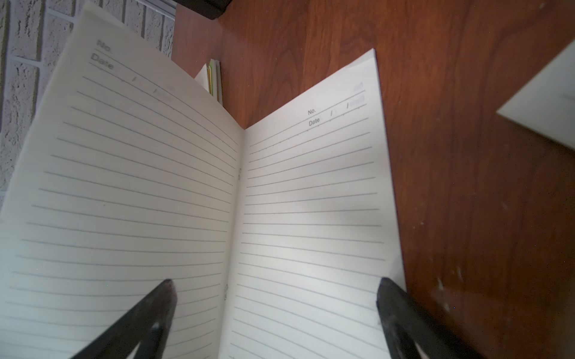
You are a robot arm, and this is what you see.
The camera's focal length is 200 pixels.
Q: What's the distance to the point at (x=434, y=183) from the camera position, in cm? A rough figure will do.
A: Roughly 9 cm.
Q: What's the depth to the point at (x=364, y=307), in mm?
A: Roughly 106 mm.
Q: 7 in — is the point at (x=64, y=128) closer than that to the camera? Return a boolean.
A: True
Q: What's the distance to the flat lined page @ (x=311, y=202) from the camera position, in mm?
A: Roughly 139 mm.
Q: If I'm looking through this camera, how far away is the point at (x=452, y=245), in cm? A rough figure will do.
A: Roughly 8 cm.
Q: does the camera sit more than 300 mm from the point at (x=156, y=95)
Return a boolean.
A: False
